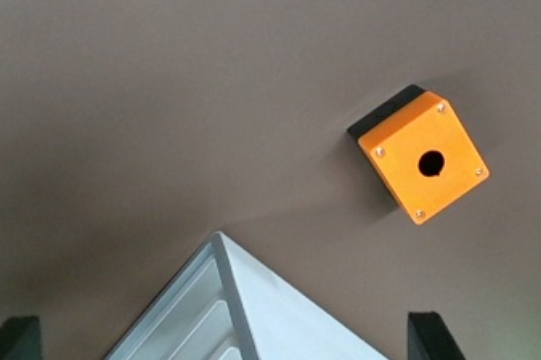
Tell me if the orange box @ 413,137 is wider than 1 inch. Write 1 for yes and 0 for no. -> 1
